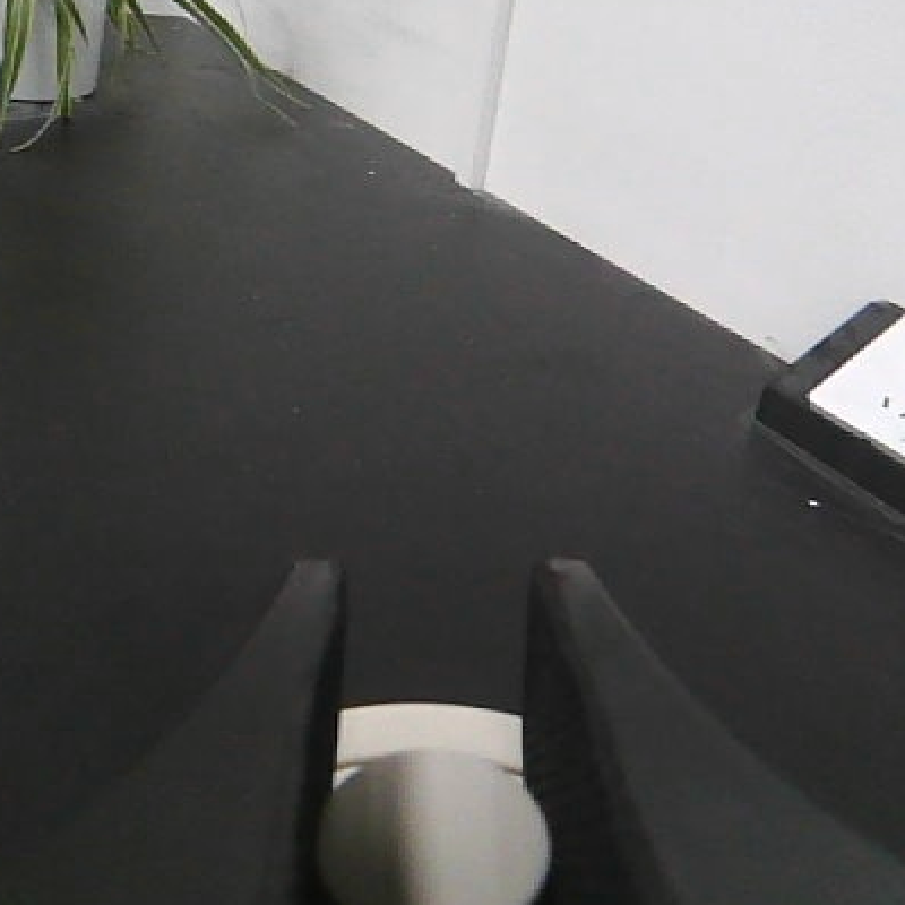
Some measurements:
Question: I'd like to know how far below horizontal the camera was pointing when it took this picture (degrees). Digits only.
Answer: 30

